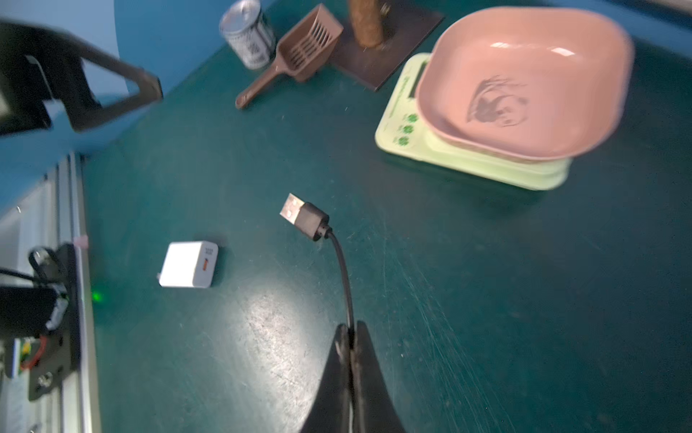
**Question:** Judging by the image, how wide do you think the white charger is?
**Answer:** 2.5 inches.

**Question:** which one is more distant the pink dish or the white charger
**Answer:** The white charger.

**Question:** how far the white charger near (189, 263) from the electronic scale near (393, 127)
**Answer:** 11.4 inches.

